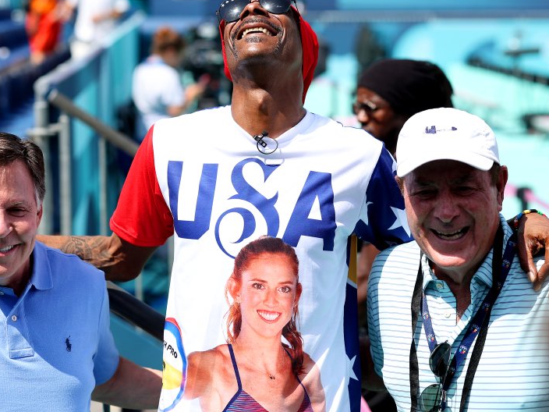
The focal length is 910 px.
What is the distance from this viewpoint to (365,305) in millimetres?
2992

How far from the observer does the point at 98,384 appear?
8.60ft

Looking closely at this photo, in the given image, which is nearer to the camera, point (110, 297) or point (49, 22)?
point (110, 297)

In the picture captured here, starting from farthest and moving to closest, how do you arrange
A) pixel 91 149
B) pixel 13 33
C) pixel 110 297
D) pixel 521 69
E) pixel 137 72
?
pixel 13 33, pixel 521 69, pixel 137 72, pixel 91 149, pixel 110 297

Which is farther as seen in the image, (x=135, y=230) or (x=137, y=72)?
(x=137, y=72)

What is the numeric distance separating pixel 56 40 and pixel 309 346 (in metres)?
11.7

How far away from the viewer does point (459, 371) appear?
2182 mm

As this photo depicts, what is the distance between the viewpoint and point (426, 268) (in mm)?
2309

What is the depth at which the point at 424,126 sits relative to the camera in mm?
2252

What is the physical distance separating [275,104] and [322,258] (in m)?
0.45

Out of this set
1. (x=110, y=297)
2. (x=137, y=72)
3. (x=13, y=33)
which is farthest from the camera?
(x=13, y=33)

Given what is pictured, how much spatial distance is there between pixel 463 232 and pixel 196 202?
70cm

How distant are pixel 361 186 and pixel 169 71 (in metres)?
6.47

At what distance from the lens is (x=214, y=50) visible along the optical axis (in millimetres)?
13465

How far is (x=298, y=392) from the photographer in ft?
7.69

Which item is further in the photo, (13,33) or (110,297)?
(13,33)

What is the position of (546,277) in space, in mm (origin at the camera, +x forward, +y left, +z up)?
(2189, -650, -171)

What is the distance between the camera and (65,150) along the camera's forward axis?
4795mm

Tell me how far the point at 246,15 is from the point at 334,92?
9.98 meters

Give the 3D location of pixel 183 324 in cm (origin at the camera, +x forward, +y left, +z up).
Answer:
(241, 24, -32)

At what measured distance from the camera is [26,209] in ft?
7.53

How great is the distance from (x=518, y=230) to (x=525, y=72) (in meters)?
10.7

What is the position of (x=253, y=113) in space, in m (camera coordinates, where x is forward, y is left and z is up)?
(2.48, 0.06, 0.25)
